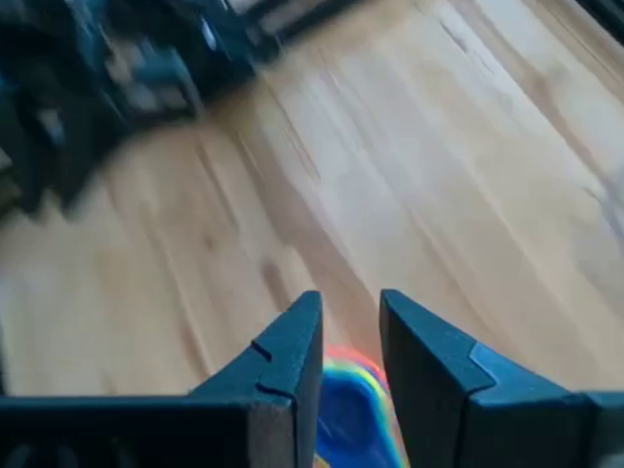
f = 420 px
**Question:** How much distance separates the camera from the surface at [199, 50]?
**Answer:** 459 mm.

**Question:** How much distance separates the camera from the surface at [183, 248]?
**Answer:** 455 mm.

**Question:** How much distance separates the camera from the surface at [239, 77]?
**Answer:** 480 mm.

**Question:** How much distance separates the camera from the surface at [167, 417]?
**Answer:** 34 mm.

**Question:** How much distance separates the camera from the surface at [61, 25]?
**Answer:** 260 mm.

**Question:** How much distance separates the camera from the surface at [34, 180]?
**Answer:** 270 mm.

